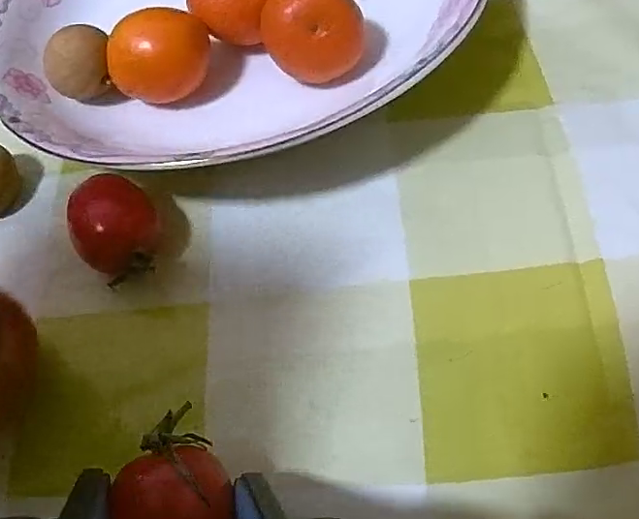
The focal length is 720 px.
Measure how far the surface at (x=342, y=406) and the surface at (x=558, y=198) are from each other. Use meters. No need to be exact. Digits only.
0.09
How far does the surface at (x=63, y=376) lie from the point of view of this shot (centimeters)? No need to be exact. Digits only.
20
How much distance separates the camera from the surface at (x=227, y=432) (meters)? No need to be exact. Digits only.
0.18
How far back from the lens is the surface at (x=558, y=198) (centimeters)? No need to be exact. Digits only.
21
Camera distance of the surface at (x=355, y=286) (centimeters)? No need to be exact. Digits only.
20
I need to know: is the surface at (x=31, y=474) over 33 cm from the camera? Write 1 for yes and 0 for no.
0
